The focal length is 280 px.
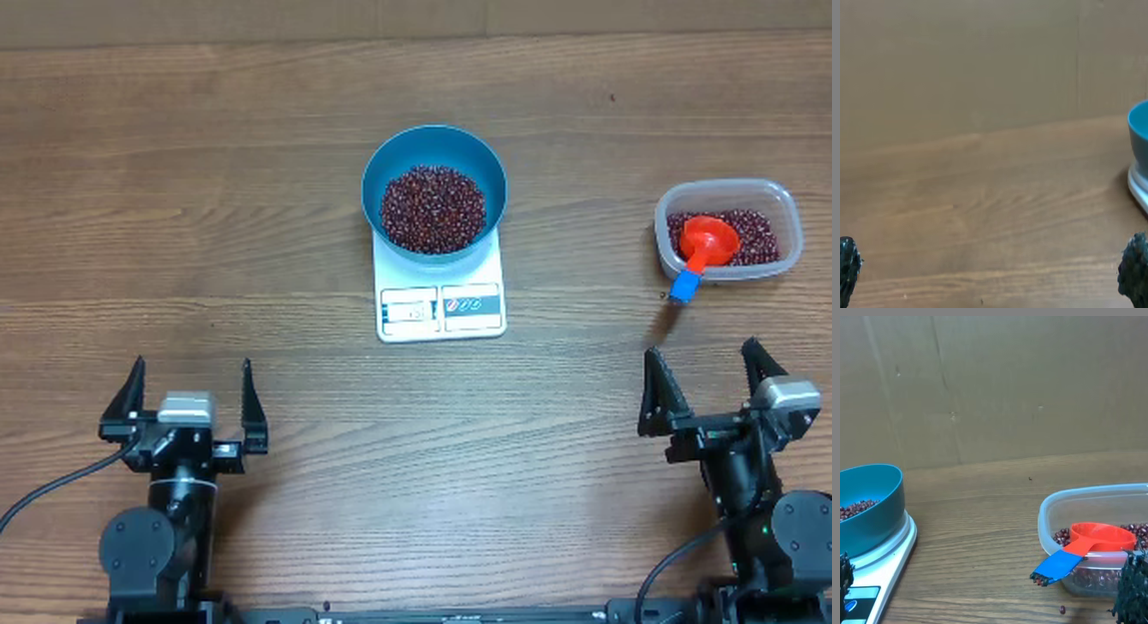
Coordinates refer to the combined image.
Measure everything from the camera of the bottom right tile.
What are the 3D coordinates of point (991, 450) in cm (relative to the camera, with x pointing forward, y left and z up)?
(63.4, 0.5, 4.4)

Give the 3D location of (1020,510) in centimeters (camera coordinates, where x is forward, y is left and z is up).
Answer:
(44.7, -4.2, -6.5)

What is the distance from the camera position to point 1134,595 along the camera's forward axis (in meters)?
0.088

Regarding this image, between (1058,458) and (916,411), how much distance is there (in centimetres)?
33.0

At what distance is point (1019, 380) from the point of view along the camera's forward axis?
0.565 metres

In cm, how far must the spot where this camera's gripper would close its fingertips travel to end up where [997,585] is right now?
24.5

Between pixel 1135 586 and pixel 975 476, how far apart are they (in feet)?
1.659

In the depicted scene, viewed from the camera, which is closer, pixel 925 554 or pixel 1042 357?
pixel 925 554

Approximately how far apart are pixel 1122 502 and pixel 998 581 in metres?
0.175

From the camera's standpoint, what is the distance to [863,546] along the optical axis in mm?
331

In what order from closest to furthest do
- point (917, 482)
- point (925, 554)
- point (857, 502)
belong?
1. point (925, 554)
2. point (857, 502)
3. point (917, 482)

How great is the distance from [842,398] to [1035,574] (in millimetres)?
608

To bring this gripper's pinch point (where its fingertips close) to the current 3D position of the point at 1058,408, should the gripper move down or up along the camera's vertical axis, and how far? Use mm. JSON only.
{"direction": "up", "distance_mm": 163}

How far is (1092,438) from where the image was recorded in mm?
597

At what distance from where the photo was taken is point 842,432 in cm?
65.6

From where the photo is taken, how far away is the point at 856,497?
0.444 meters

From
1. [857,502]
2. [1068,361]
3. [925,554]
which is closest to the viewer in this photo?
[925,554]

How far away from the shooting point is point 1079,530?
31.0 cm

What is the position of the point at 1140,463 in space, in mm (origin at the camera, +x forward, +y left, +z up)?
(528, -277, 12)

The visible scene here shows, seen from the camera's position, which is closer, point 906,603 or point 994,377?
point 906,603

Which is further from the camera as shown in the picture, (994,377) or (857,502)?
(994,377)

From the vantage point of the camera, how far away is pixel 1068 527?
34.6cm

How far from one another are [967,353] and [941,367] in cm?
6.3

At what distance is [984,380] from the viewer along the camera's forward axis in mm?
572

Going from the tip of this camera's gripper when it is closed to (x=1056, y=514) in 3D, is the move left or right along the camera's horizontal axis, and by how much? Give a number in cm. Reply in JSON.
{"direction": "right", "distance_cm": 7.8}

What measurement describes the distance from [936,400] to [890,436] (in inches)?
5.73

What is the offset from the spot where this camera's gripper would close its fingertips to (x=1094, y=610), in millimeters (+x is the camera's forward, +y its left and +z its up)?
(179, -101, -104)
